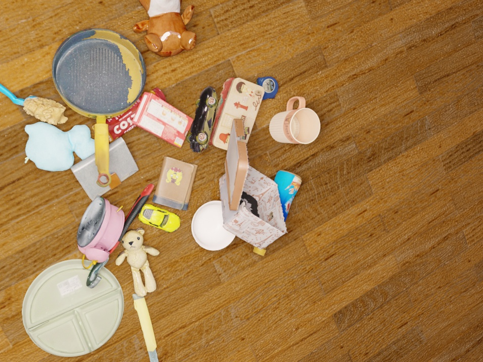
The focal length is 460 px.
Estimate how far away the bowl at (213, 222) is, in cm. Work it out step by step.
Opposite edges: (201, 205), (220, 249)
Real size ≈ 11.6 cm
Size in the image = √((220 − 201)² + (249 − 205)²) = 48 px
Distance from the camera = focal length × real size / size in the image = 460 × 11.6 / 48 = 111.2 cm
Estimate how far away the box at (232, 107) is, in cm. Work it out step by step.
Opposite edges: (246, 80), (223, 149)
Real size ≈ 17.6 cm
Size in the image = √((246 − 223)² + (149 − 80)²) = 73 px
Distance from the camera = focal length × real size / size in the image = 460 × 17.6 / 73 = 110.9 cm
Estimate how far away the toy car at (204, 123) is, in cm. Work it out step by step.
Opposite edges: (210, 86), (195, 152)
Real size ≈ 15.8 cm
Size in the image = √((210 − 195)² + (152 − 86)²) = 68 px
Distance from the camera = focal length × real size / size in the image = 460 × 15.8 / 68 = 106.9 cm
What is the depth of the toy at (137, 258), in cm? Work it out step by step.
Opposite edges: (139, 228), (139, 296)
Real size ≈ 15.8 cm
Size in the image = 296 − 228 = 68 px
Distance from the camera = focal length × real size / size in the image = 460 × 15.8 / 68 = 106.9 cm
